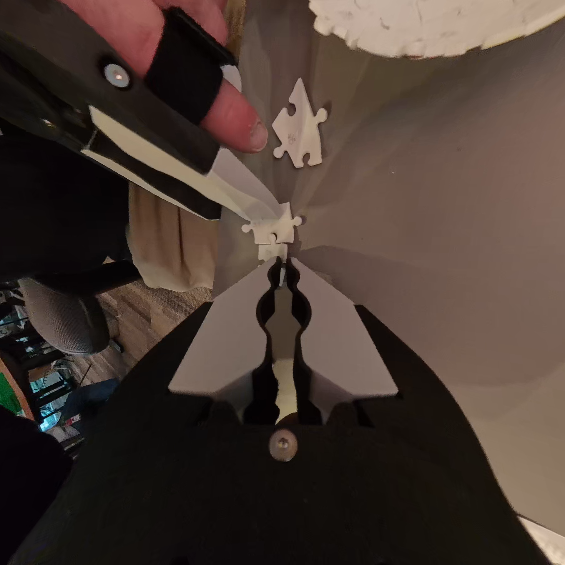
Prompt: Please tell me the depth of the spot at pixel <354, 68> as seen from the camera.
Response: 109 millimeters

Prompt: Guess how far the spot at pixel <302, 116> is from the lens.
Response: 125 millimeters

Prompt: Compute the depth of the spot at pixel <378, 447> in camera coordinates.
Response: 49 millimeters

